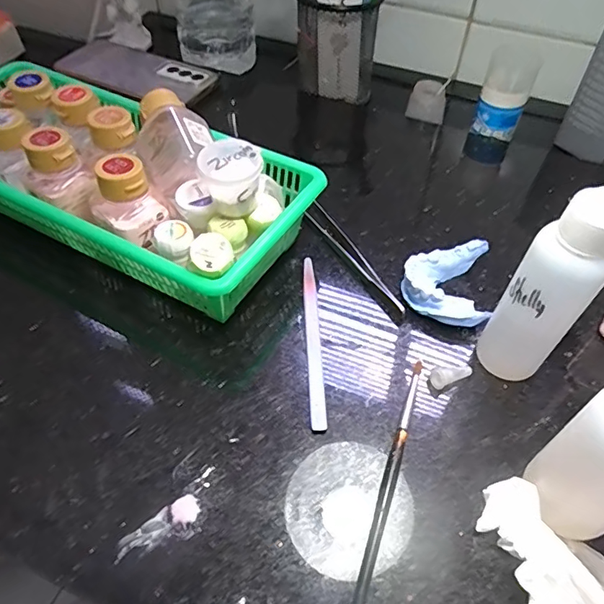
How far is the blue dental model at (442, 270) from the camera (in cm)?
34.0
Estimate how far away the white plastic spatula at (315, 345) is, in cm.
32.1
